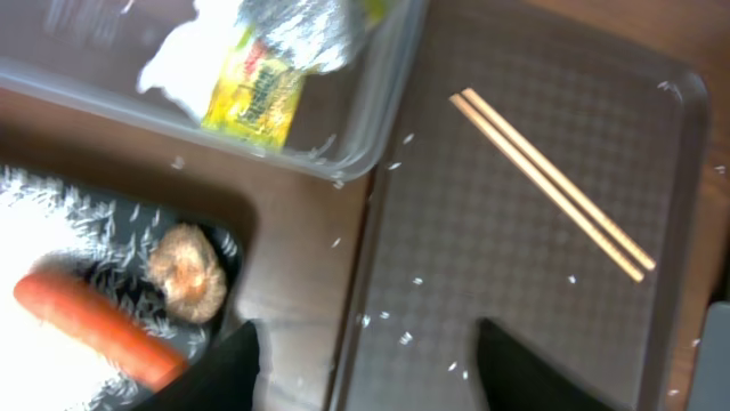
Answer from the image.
Q1. How far must the fingertips go to be at the carrot seen at 57,297 in cm?
A1. 21.2

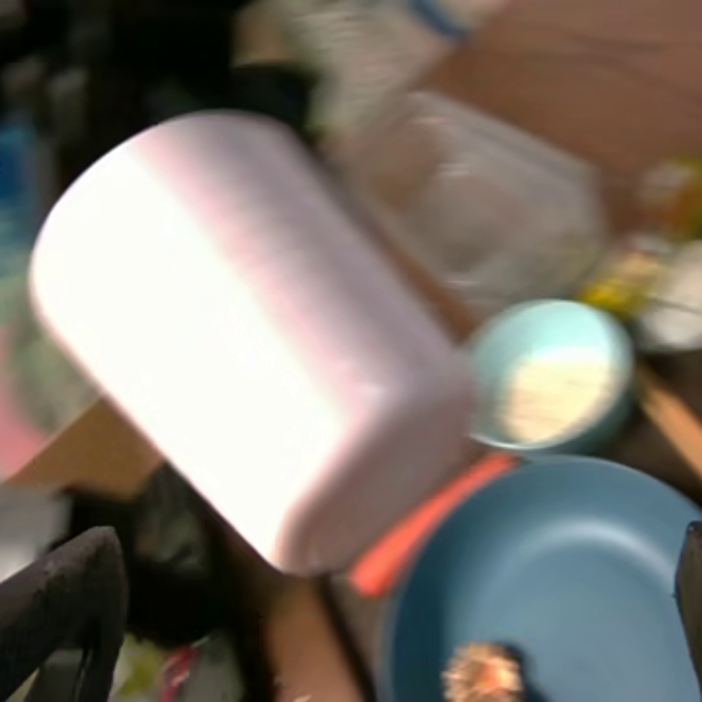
Q2. How far must the fingertips go to be at the light-blue cup seen at 545,328 in cm?
A2. 39.6

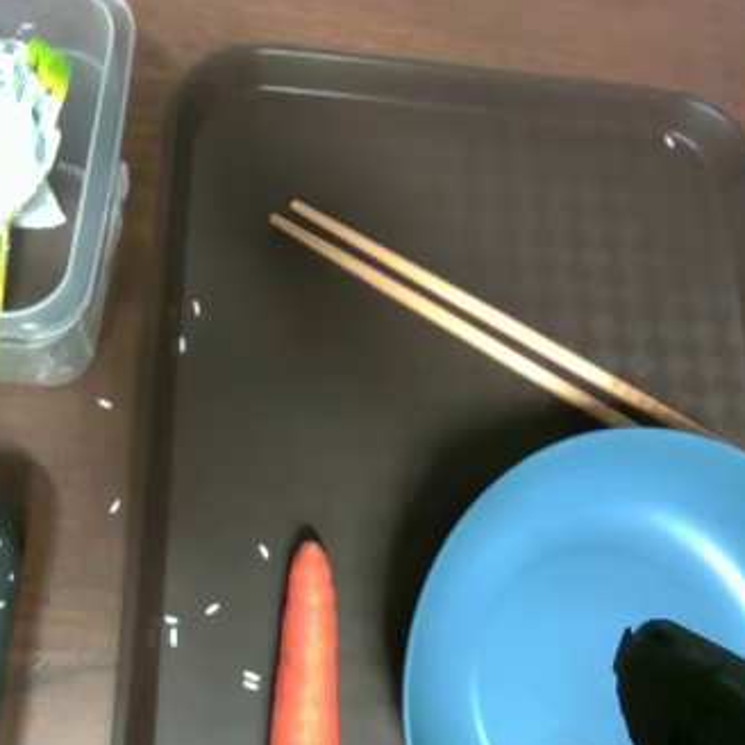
Q3. How far must the fingertips go to be at the plate seen at 643,525 in cm?
A3. 27.0

